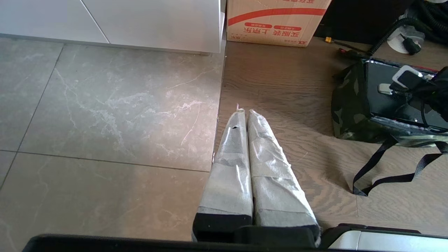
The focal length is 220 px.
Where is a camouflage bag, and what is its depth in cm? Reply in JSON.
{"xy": [375, 118], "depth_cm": 57.8}
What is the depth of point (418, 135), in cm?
59.9
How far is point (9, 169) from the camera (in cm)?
68.5
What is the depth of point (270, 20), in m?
0.733
